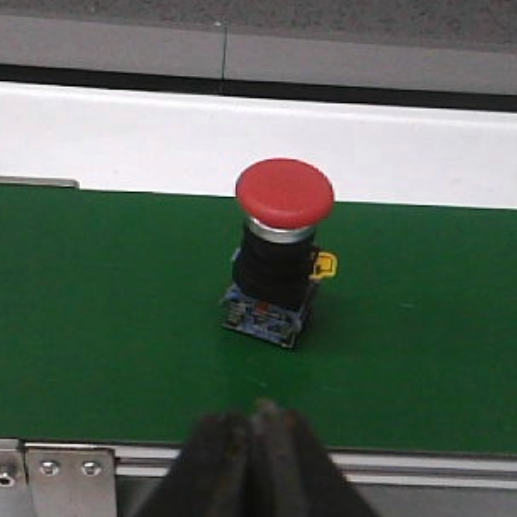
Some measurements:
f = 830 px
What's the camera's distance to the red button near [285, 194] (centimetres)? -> around 30.7 cm
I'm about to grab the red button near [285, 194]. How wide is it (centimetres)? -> around 3.6 cm
